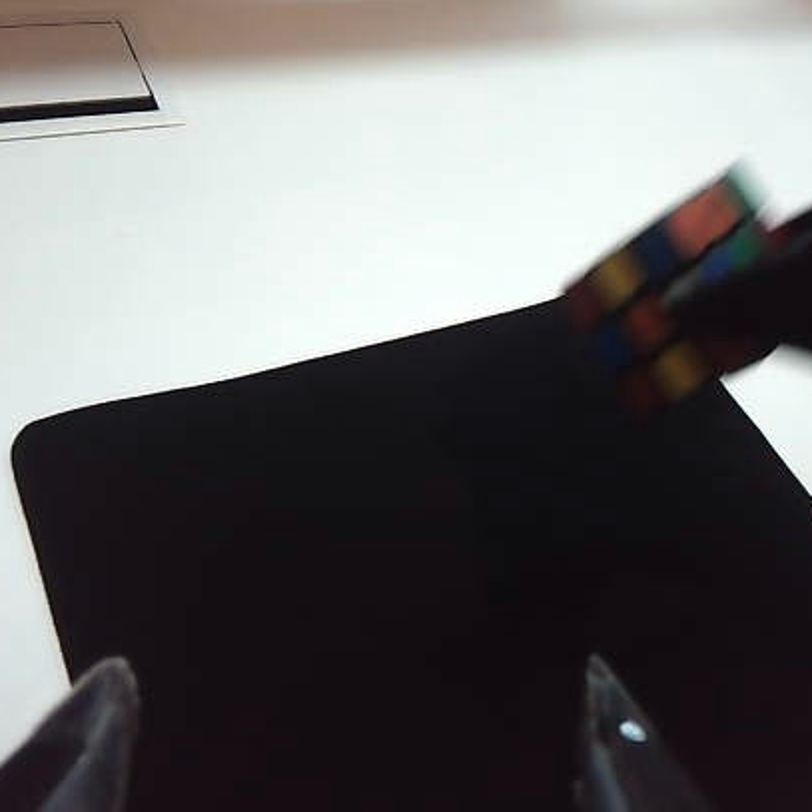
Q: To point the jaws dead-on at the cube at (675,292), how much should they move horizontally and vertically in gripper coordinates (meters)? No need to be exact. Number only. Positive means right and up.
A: [0.09, -0.06]
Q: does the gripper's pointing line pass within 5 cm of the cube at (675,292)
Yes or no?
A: No.
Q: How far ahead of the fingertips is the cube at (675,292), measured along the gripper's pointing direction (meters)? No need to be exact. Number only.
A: 0.22
